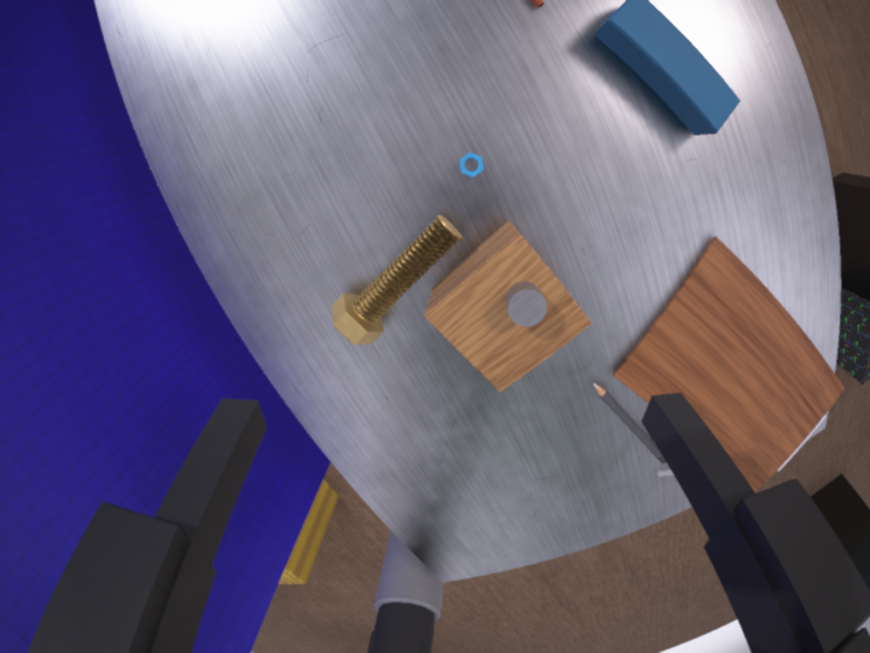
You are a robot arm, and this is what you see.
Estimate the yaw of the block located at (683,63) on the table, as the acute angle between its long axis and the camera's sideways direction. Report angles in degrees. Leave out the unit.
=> 37
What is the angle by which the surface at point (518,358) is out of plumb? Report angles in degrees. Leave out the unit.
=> 90
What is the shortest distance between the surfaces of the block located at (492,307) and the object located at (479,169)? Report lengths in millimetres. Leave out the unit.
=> 34
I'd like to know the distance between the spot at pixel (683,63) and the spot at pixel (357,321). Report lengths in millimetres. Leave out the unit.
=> 249
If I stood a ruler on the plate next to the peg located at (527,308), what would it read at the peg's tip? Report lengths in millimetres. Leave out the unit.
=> 13
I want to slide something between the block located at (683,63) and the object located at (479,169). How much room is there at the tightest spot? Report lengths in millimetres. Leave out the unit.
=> 110
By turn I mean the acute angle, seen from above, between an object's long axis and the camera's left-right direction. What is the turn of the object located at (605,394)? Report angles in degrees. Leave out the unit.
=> 42
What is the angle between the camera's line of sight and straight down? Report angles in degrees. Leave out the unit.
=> 24
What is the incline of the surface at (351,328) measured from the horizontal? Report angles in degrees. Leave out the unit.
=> 0
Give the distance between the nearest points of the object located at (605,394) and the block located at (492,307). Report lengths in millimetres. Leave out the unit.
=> 66
